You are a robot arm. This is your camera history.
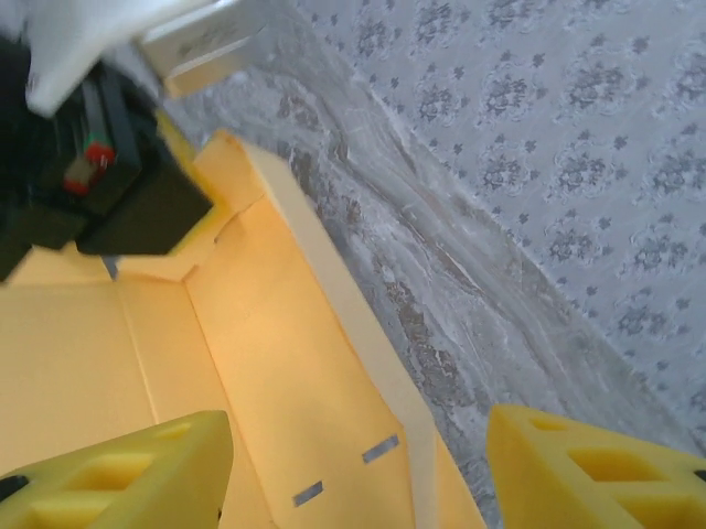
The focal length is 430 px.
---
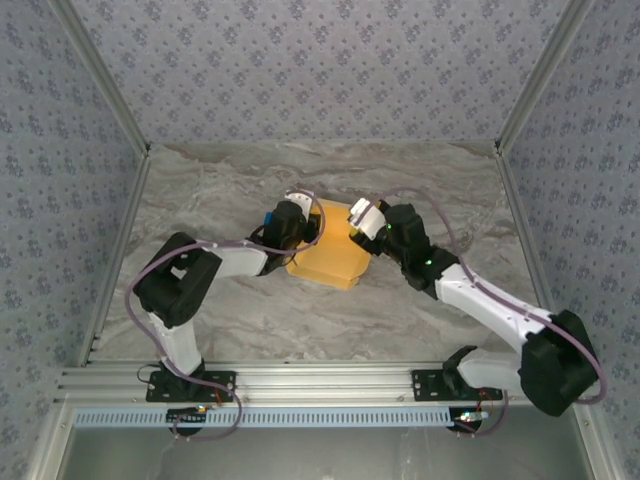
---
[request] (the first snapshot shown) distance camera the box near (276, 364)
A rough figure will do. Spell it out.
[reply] Twenty-two centimetres.
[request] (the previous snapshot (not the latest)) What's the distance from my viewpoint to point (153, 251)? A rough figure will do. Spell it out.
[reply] Twenty centimetres.
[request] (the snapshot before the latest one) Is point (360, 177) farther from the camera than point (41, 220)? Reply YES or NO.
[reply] YES.
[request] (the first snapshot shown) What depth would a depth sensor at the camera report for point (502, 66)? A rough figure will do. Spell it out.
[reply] Forty-six centimetres.
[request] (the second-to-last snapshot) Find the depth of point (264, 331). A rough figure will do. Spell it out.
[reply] Twenty-two centimetres.
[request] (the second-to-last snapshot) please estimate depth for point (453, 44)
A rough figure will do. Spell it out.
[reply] Forty-eight centimetres.
